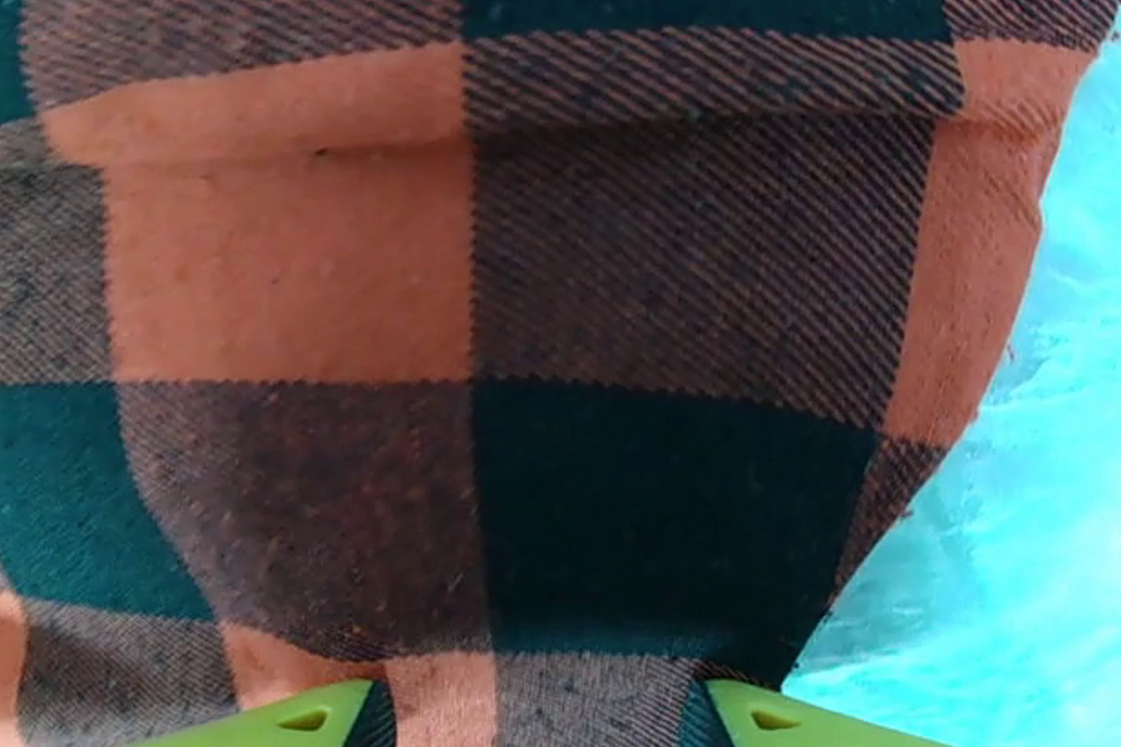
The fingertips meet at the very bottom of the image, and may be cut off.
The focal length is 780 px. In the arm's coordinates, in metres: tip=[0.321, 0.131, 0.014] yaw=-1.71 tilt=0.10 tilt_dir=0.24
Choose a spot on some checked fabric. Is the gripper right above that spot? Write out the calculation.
Checked fabric: pixel (429, 232)
Going straight down, the gripper lands at: (552, 708)
Gap right in the image ≈ -0.012 m
Gap up in the image ≈ 0.061 m
Image right, in the arm's axes = (cos(yaw), sin(yaw)) = (cos(-1.71), sin(-1.71)) = (-0.139, -0.990)
Image up, in the arm's axes = (-sin(yaw), cos(yaw)) = (0.990, -0.139)
Move = gap right × image right + gap up × image up = -0.012 × (-0.139, -0.990) + 0.061 × (0.990, -0.139) = (0.062, 0.003) m
Target = tip + move = (0.321, 0.131) + (0.062, 0.003) = (0.383, 0.134) m
Length of the move = √(0.062² + 0.003²) = 0.062 m
Lined up (within 0.02 m)? 0.062 ≥ 0.02, so no
